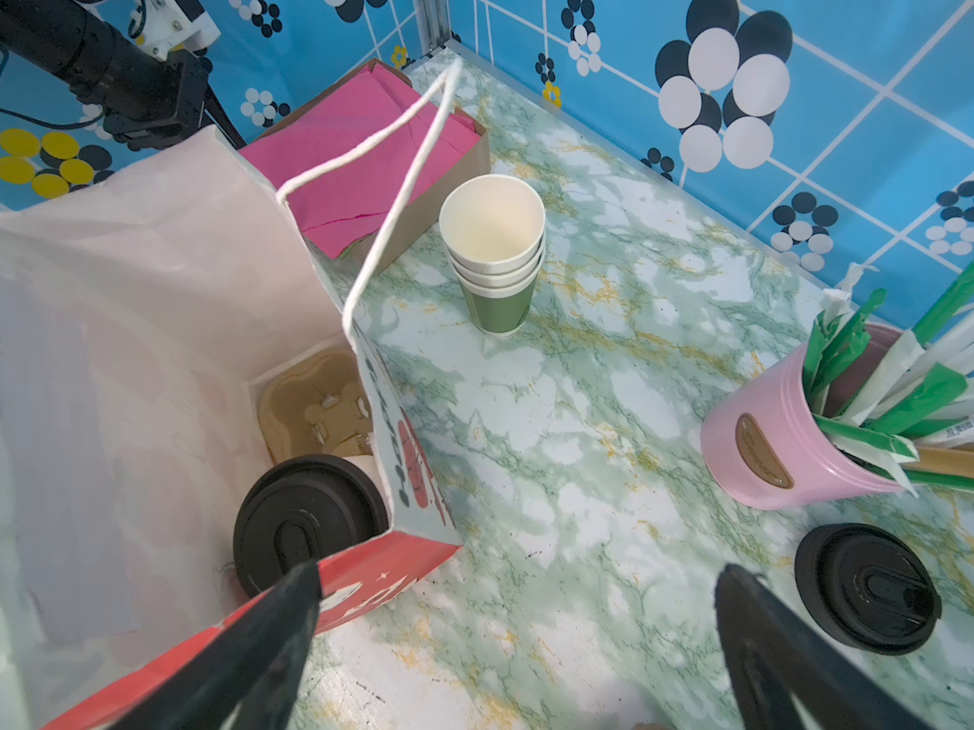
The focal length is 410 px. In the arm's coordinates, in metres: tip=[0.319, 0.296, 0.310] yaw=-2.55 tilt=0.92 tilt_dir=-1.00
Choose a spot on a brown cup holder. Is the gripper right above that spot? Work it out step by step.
Brown cup holder: at (315, 405)
Where the gripper would land: (495, 577)
Error right in the image ~ -0.184 m
Error up in the image ~ 0.143 m
Image right, in the arm's axes = (cos(yaw), sin(yaw)) = (cos(-2.55), sin(-2.55)) = (-0.830, -0.558)
Image up, in the arm's axes = (-sin(yaw), cos(yaw)) = (0.558, -0.830)
Move = error right * image right + error up * image up = -0.184 * (-0.830, -0.558) + 0.143 * (0.558, -0.830) = (0.233, -0.016) m
New position = tip + move = (0.319, 0.296) + (0.233, -0.016) = (0.552, 0.280) m
Distance to move = sqrt(0.233**2 + (-0.016)**2) = 0.234 m
Lined up (within 0.02 m)? 0.234 >= 0.02, so no
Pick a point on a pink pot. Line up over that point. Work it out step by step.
Pink pot: at (783, 443)
Where the gripper would land: (495, 577)
Error right in the image ~ 0.198 m
Error up in the image ~ 0.083 m
Image right, in the arm's axes = (cos(yaw), sin(yaw)) = (cos(-2.55), sin(-2.55)) = (-0.830, -0.558)
Image up, in the arm's axes = (-sin(yaw), cos(yaw)) = (0.558, -0.830)
Move = error right * image right + error up * image up = 0.198 * (-0.830, -0.558) + 0.083 * (0.558, -0.830) = (-0.118, -0.179) m
New position = tip + move = (0.319, 0.296) + (-0.118, -0.179) = (0.201, 0.117) m
Distance to move = sqrt((-0.118)**2 + (-0.179)**2) = 0.214 m
Lined up before the move (within 0.02 m)? 0.214 >= 0.02, so no
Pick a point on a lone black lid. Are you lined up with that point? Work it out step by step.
Lone black lid: at (866, 588)
Where the gripper would land: (495, 577)
Error right in the image ~ 0.292 m
Error up in the image ~ -0.003 m
Image right, in the arm's axes = (cos(yaw), sin(yaw)) = (cos(-2.55), sin(-2.55)) = (-0.830, -0.558)
Image up, in the arm's axes = (-sin(yaw), cos(yaw)) = (0.558, -0.830)
Move = error right * image right + error up * image up = 0.292 * (-0.830, -0.558) + (-0.003) * (0.558, -0.830) = (-0.244, -0.160) m
New position = tip + move = (0.319, 0.296) + (-0.244, -0.160) = (0.075, 0.136) m
Distance to move = sqrt((-0.244)**2 + (-0.160)**2) = 0.292 m
Lined up (within 0.02 m)? 0.292 >= 0.02, so no
